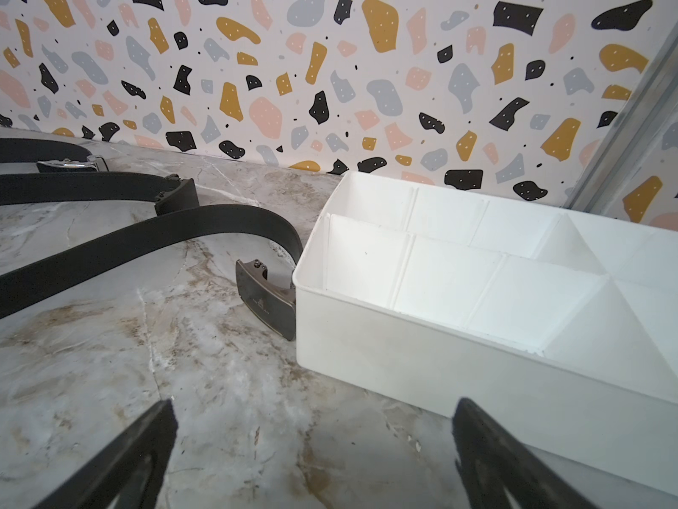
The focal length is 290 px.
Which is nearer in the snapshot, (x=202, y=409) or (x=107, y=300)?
(x=202, y=409)

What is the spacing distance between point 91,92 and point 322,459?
0.653m

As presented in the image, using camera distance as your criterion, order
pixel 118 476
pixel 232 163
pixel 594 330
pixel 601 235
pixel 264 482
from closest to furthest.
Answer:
pixel 118 476 < pixel 264 482 < pixel 594 330 < pixel 601 235 < pixel 232 163

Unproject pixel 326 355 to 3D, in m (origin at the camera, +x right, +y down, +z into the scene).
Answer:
(-0.009, 0.063, 0.192)

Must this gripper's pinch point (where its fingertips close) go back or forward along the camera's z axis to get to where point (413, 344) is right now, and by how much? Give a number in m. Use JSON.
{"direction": "forward", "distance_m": 0.069}

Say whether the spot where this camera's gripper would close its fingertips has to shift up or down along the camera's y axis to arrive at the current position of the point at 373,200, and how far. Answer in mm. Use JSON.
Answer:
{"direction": "up", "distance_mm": 99}

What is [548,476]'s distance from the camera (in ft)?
0.224

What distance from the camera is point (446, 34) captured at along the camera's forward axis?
1.264ft

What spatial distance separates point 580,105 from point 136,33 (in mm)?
652

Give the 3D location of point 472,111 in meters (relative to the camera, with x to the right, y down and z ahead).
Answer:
(0.190, -0.192, 0.431)

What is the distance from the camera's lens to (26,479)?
5.49 inches

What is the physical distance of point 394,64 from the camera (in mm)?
408

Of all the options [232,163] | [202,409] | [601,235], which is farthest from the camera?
[232,163]

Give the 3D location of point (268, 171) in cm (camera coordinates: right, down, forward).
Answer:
(-11.3, -12.1, 44.1)

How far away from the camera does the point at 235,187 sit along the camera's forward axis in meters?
0.395

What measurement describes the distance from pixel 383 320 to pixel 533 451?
126 mm

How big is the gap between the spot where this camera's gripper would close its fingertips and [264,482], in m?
0.096

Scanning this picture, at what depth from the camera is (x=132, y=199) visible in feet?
1.136

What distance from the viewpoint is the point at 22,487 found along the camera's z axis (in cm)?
13.7

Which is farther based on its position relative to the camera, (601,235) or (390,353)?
(601,235)

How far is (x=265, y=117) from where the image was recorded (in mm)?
465

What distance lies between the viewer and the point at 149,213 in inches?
12.98

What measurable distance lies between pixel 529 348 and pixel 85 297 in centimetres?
37.3

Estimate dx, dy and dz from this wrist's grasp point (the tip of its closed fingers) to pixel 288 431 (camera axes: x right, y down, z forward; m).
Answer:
(-0.024, 0.052, 0.081)

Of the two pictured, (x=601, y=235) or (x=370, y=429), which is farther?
(x=601, y=235)

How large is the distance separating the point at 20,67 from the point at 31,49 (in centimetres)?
5.0

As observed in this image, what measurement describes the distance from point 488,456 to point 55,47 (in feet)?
2.398
